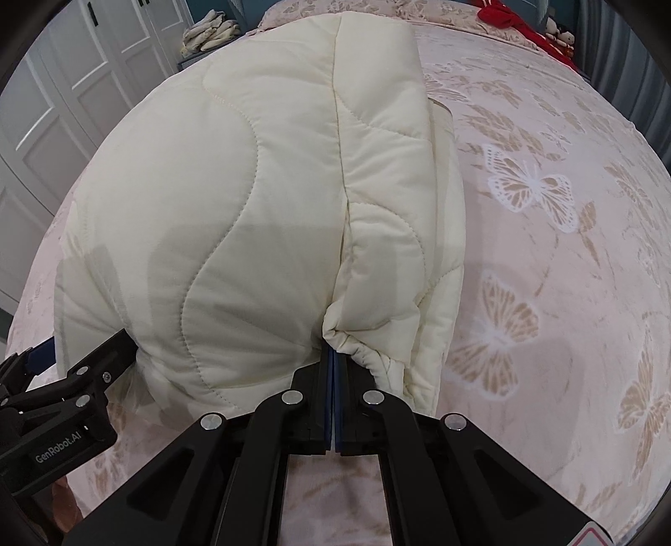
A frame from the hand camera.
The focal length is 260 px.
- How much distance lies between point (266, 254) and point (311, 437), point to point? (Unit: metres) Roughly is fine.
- Approx. 0.06 m
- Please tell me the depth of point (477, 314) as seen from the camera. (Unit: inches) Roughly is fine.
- Approx. 5 in
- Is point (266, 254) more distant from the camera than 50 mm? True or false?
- True
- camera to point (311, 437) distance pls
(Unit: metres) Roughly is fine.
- Approx. 0.06 m
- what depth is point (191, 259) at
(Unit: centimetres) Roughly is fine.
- Approx. 9 cm
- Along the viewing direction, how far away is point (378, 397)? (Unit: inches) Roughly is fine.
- Approx. 3 in
